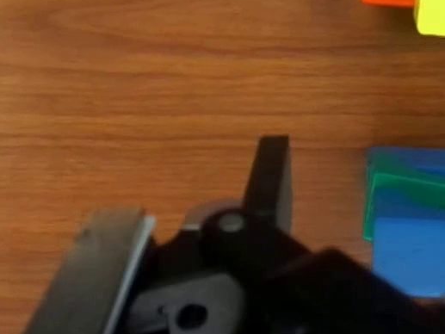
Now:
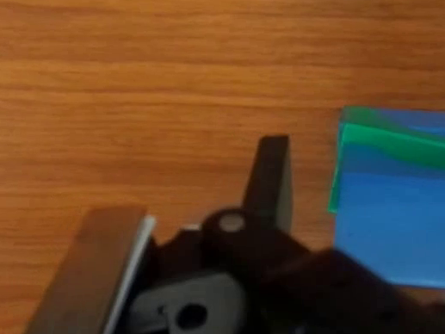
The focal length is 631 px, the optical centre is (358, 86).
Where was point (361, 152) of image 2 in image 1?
[388, 198]
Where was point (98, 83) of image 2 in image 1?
[168, 133]
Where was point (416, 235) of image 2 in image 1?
[431, 262]
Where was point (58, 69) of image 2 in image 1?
[135, 122]
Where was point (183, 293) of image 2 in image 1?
on the gripper
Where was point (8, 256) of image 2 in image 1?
hidden
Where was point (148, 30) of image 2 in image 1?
[208, 90]
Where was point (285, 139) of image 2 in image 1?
on the gripper
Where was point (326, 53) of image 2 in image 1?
[353, 104]
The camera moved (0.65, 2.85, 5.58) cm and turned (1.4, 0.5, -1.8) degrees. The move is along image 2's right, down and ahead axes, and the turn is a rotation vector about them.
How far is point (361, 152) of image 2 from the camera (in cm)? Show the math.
Same point in image 1: (388, 198)
Lens distortion: small
Without the rotation = (388, 198) rotated by (-1.4, -0.5, 1.8) degrees = (379, 215)
Disparity in y = 215 - 152 = 63 px
Pixels from centre = 215 - 86 = 129 px
Depth = (focal length · move down - pixels from centre · move ahead) / disparity = (631 · 2.85 - 129 · 5.58) / 63 = (1798.35 - 719.82) / 63 = 1078.53 / 63 = 17.1 cm
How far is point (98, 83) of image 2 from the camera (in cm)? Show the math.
Same point in image 1: (168, 133)
Lens distortion: small
Without the rotation = (168, 133) rotated by (-1.4, -0.5, 1.8) degrees = (160, 143)
Disparity in x = 160 - 98 = 62 px
Pixels from centre = 160 - 358 = -198 px
Depth = (focal length · move right - pixels from centre · move ahead) / disparity = (631 · 0.65 - (-198) · 5.58) / 62 = (410.15 - (-1104.84)) / 62 = 1514.99 / 62 = 24.4 cm
